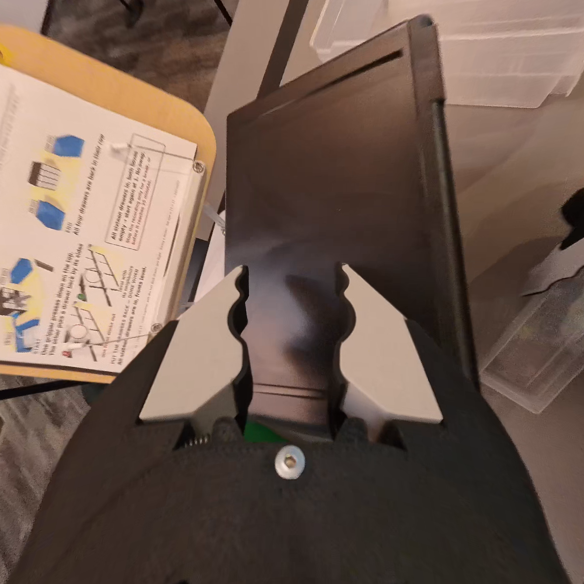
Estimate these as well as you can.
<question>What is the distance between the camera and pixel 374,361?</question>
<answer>I'd estimate 3.0 inches.</answer>
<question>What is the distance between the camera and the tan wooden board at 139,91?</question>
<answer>I'd estimate 10.8 inches.</answer>
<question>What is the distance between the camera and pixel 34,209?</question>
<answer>I'd estimate 9.8 inches.</answer>
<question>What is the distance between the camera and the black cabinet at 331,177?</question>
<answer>I'd estimate 6.5 inches.</answer>
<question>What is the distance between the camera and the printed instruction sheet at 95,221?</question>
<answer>I'd estimate 10.5 inches.</answer>
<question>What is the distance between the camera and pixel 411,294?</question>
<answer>I'd estimate 5.4 inches.</answer>
